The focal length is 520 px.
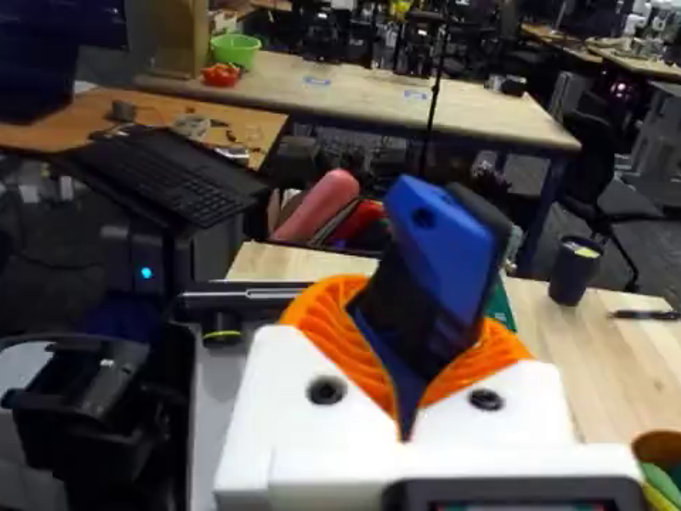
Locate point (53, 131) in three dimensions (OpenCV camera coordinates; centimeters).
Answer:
(-85.1, -37.1, 162.5)

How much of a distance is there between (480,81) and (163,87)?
6.055 feet

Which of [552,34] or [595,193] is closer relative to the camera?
[595,193]

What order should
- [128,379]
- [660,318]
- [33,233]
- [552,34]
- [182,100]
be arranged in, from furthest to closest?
1. [552,34]
2. [33,233]
3. [182,100]
4. [660,318]
5. [128,379]

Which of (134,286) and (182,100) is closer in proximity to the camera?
(134,286)

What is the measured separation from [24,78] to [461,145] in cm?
160.6

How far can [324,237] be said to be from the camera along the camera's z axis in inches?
45.24

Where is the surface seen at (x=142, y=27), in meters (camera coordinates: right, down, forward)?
(-0.863, -1.002, 2.351)

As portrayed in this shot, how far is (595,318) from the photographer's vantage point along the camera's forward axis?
2.829ft

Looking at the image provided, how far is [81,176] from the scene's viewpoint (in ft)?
3.73

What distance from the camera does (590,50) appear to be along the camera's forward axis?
3.91 metres

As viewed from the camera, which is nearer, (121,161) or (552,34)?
(121,161)

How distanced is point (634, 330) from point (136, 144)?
115.0cm

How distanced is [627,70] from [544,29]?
1050 millimetres

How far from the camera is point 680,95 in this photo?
3.28 meters

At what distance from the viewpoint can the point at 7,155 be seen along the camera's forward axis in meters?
1.50

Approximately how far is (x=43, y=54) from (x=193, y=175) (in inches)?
45.55

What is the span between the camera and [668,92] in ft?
10.88

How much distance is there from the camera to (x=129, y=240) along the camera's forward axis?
1221mm

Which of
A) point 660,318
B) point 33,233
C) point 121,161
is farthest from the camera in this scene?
point 33,233

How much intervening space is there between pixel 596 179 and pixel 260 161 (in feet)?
4.92

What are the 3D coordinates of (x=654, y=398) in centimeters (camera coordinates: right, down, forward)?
(44.6, 20.3, 70.3)

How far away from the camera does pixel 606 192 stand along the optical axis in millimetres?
2334
